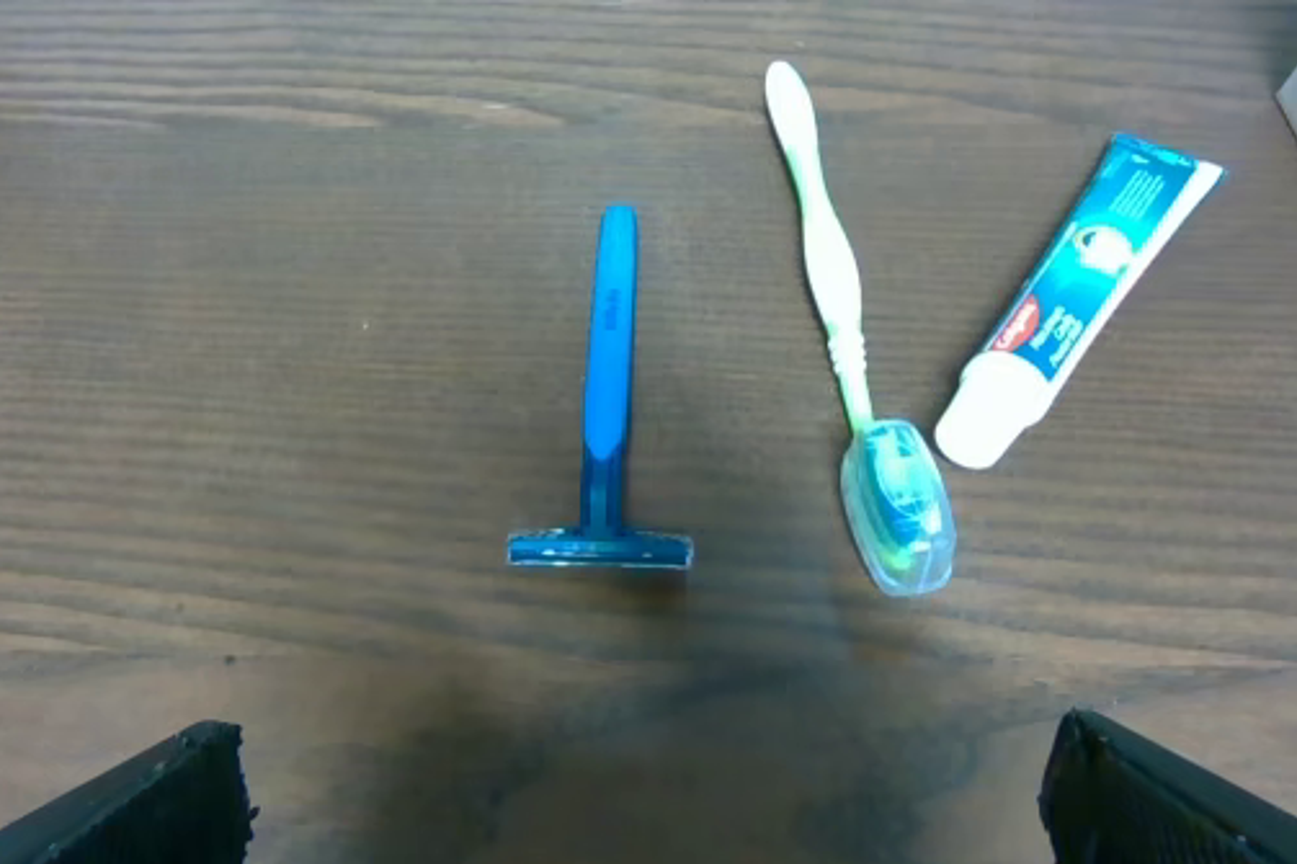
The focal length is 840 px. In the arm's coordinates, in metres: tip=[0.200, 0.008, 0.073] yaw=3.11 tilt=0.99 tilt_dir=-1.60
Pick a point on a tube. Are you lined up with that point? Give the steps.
Tube: at (1151, 184)
Spot straight below the gripper: (623, 849)
Gap right in the image ≈ 0.151 m
Gap up in the image ≈ 0.175 m
Image right, in the arm's axes = (cos(yaw), sin(yaw)) = (cos(3.11), sin(3.11)) = (-1.000, 0.032)
Image up, in the arm's axes = (-sin(yaw), cos(yaw)) = (-0.032, -1.000)
Move = gap right * image right + gap up * image up = 0.151 * (-1.000, 0.032) + 0.175 * (-0.032, -1.000) = (-0.157, -0.170) m
Target = tip + move = (0.200, 0.008) + (-0.157, -0.170) = (0.043, -0.162) m
Length of the move = sqrt((-0.157)^2 + (-0.170)^2) = 0.231 m
Lined up (within 0.02 m)? 0.231 >= 0.02, so no
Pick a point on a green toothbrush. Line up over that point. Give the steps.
Green toothbrush: at (893, 491)
Spot straight below the gripper: (623, 849)
Gap right in the image ≈ 0.059 m
Gap up in the image ≈ 0.071 m
Image right, in the arm's axes = (cos(yaw), sin(yaw)) = (cos(3.11), sin(3.11)) = (-1.000, 0.032)
Image up, in the arm's axes = (-sin(yaw), cos(yaw)) = (-0.032, -1.000)
Move = gap right * image right + gap up * image up = 0.059 * (-1.000, 0.032) + 0.071 * (-0.032, -1.000) = (-0.061, -0.069) m
Target = tip + move = (0.200, 0.008) + (-0.061, -0.069) = (0.139, -0.061) m
Length of the move = sqrt((-0.061)^2 + (-0.069)^2) = 0.092 m
Lined up before moving (within 0.02 m)? 0.092 >= 0.02, so no
